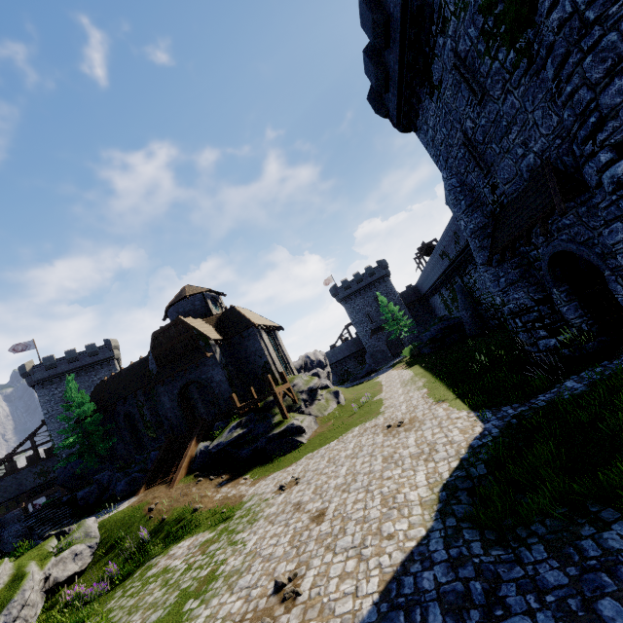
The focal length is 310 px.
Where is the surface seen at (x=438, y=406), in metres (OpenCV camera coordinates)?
(5.65, 4.22, 13.86)

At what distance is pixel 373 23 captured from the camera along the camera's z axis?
1289 centimetres

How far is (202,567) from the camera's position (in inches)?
377

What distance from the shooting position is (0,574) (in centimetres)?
1186

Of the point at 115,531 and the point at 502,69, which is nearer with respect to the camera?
the point at 502,69

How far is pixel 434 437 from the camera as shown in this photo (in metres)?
10.7

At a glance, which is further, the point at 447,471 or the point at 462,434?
the point at 462,434

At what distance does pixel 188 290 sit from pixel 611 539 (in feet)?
106

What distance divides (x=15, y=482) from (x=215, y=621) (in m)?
50.8

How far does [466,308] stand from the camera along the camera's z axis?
110 ft

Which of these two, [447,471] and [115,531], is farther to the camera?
[115,531]

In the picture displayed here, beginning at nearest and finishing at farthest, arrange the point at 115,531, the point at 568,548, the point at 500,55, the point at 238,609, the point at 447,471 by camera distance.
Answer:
the point at 568,548, the point at 238,609, the point at 447,471, the point at 500,55, the point at 115,531

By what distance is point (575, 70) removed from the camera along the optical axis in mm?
6934

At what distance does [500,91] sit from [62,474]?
38.5 metres

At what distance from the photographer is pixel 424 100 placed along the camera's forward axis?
14242 millimetres

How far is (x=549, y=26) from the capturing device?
7.12 m

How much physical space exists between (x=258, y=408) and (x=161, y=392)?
8.82m

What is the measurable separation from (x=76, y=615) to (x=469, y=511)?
1332 cm

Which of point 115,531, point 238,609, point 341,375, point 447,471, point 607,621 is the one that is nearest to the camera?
point 607,621

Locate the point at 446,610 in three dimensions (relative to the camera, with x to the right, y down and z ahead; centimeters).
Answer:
(194, 430, 448)

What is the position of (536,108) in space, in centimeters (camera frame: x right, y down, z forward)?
(627, -565, 866)

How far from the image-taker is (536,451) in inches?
300

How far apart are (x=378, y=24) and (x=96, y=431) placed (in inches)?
1398
